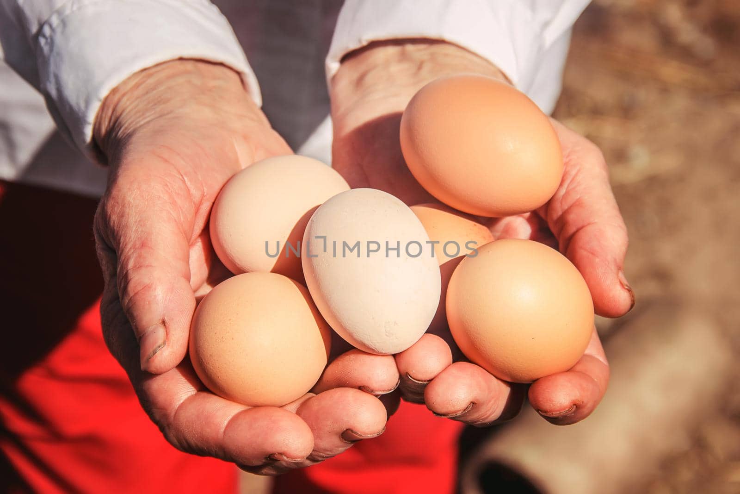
* **real distance the brown egg @ (x=480, y=146) to the egg shell @ (x=371, y=278):** 6.6 centimetres
* **the brown egg @ (x=480, y=146) grasp width:** 4.6 centimetres
* **the egg shell @ (x=371, y=278) width (real):** 4.0 centimetres
